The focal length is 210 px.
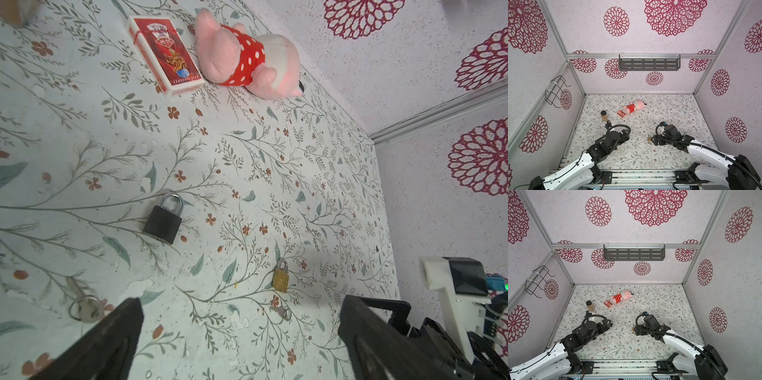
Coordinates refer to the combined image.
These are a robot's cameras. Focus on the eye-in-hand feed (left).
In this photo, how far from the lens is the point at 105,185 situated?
197 mm

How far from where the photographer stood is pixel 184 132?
0.271 meters

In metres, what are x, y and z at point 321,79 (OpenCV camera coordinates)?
(0.198, -0.309, 0.643)

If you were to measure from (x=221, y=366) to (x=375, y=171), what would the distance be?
0.716 metres

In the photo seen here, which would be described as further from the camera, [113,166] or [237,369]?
[237,369]

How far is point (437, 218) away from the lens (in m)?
0.662

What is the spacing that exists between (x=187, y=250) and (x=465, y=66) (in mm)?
827

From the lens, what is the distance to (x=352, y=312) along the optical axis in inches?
3.51

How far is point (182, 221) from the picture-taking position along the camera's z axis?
0.241m

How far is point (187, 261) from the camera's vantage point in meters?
0.234

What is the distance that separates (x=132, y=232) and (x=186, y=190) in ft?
0.243

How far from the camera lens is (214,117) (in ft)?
1.019

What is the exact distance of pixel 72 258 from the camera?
0.553 feet

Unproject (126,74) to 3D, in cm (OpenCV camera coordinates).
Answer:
(-14.7, -12.5, 23.6)

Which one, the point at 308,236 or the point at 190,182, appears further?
the point at 308,236

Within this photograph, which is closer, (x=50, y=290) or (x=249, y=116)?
(x=50, y=290)

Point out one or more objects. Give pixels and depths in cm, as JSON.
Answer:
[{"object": "ringed key", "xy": [85, 307], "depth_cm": 16.5}, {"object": "black padlock", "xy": [163, 220], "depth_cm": 21.5}]

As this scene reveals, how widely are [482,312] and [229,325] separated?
0.856ft
